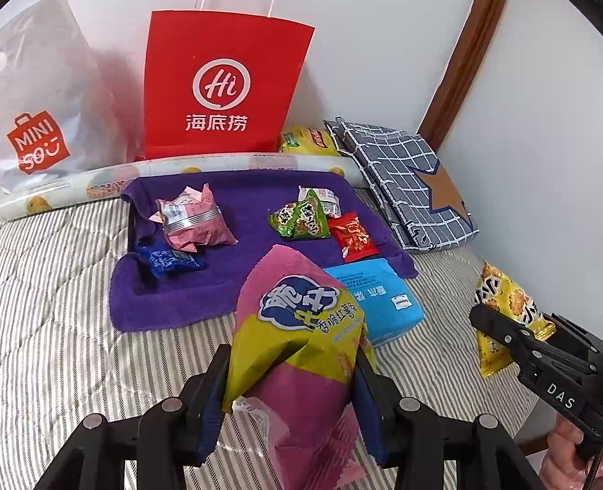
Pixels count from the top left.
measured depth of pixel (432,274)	16 inches
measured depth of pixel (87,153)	12 inches
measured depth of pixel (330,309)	4 inches
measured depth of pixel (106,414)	6 inches
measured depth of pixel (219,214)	12 inches
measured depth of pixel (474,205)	24 inches
